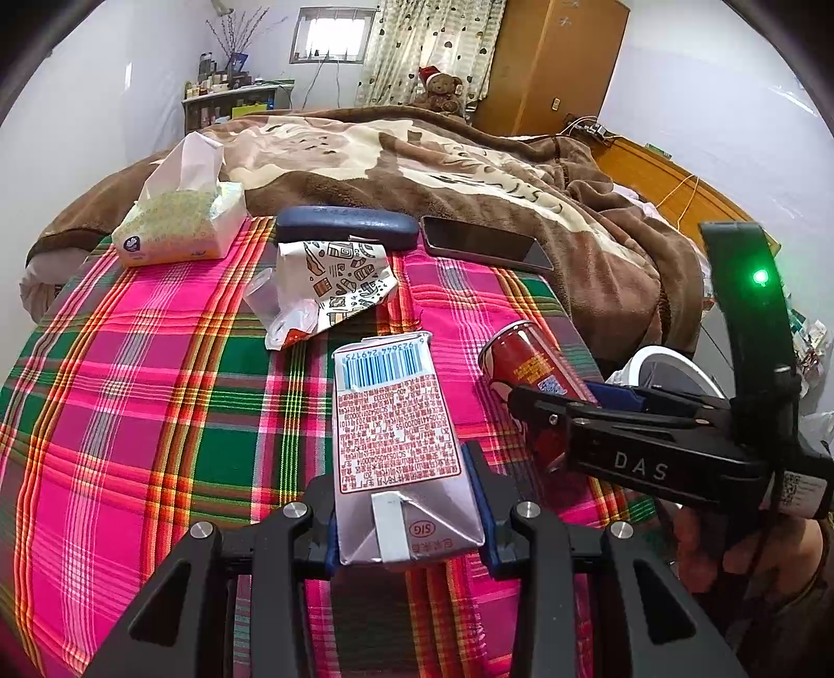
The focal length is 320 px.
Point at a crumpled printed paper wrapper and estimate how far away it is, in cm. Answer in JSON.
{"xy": [333, 281], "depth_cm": 22.6}
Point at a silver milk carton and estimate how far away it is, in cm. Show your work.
Location: (398, 444)
Edge pixels: (332, 457), (458, 440)
Size in pixels = sqrt((458 - 332)^2 + (457 - 440)^2) = 127 px
Actual size: about 3.8 cm
Depth = focal length * actual size / size in pixels = 320 * 3.8 / 127 = 9.6 cm
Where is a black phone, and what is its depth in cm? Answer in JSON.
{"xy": [484, 244], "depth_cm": 32.9}
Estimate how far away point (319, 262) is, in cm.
21.0
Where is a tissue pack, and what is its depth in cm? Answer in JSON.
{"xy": [182, 224], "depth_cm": 21.5}
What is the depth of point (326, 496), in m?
0.088
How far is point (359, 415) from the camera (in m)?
0.100
